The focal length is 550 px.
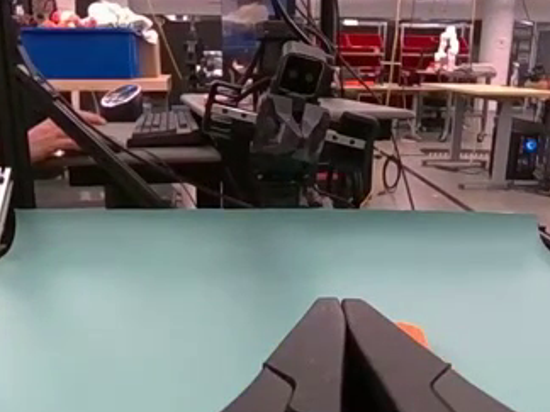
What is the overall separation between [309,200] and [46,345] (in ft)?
1.502

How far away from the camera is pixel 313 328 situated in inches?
3.47

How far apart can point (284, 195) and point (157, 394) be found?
45.5cm

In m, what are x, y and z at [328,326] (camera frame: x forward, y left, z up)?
(0.089, -0.009, -0.020)

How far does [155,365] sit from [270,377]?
372mm

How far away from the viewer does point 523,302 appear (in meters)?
0.539

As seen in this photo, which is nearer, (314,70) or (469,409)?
(469,409)

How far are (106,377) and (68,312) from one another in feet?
0.380

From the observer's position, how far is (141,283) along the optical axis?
559mm

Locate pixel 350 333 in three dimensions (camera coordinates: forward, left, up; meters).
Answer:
(0.087, -0.012, -0.020)

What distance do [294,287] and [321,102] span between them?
0.751 feet

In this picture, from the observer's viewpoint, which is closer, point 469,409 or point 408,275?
point 469,409

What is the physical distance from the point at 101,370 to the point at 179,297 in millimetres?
133

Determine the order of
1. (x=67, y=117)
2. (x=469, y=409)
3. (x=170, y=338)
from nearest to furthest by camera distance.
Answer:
1. (x=469, y=409)
2. (x=170, y=338)
3. (x=67, y=117)

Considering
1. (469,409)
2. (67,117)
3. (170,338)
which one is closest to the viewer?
(469,409)

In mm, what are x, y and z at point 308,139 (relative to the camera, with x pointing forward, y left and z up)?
(594, -36, 71)

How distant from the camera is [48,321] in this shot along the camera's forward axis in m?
0.480

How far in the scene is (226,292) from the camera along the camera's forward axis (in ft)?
1.795

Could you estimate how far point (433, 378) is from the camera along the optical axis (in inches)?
2.74

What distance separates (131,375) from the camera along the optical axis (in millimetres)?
404

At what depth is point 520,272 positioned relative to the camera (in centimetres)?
61.8

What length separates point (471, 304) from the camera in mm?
532

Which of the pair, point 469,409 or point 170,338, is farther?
point 170,338
